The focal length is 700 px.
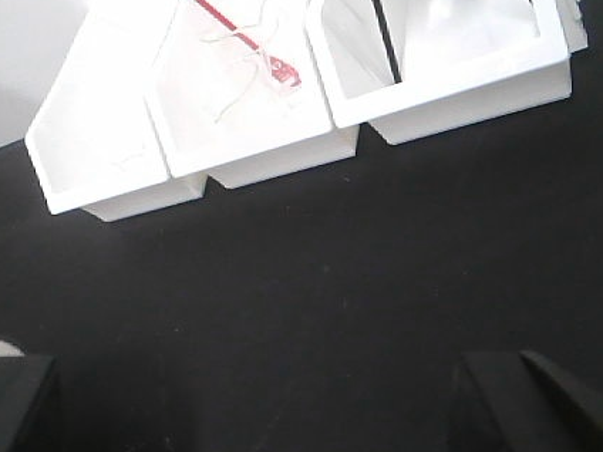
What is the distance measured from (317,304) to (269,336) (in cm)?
4.2

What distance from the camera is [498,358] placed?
109 mm

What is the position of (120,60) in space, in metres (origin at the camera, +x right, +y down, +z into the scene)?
(-0.193, -0.177, 0.740)

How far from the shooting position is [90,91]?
0.706 m

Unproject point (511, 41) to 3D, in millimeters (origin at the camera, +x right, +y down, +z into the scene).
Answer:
(154, -135, 527)

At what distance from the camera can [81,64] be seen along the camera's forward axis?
70.6cm

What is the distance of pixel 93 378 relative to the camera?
571 mm

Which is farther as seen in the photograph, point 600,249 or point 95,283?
point 95,283

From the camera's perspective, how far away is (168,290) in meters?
0.584

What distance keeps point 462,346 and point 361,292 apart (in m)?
0.084

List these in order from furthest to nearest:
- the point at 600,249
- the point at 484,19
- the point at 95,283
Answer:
the point at 95,283 > the point at 484,19 > the point at 600,249

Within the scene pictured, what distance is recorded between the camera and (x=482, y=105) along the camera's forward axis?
483mm

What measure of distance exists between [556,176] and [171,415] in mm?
305

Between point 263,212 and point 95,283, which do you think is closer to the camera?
point 263,212

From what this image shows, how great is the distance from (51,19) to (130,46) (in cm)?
10.4

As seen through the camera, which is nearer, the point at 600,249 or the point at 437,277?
the point at 600,249

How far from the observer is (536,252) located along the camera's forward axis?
0.420 metres

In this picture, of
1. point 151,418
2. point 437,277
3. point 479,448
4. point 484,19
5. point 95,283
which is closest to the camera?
point 479,448

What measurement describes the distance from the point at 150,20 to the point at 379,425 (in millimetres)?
512

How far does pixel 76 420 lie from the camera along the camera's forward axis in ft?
1.807

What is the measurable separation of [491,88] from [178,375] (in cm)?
29.9

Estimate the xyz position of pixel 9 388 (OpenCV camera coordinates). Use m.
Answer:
(-0.042, 0.024, 0.100)

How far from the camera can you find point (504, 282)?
0.420 meters
